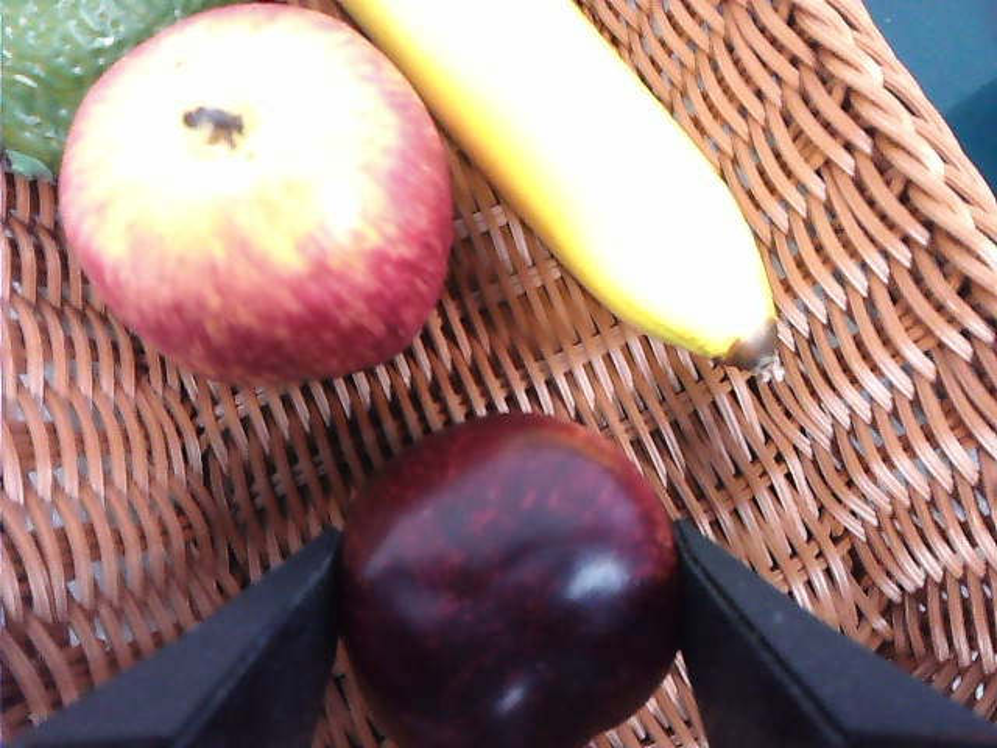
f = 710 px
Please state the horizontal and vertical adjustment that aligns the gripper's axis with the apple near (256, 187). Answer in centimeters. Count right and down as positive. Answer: -4.2, -5.9
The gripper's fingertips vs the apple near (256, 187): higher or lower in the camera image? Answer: lower
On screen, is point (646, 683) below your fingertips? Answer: yes
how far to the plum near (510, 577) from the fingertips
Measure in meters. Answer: 0.028
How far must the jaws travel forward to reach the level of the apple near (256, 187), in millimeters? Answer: 13
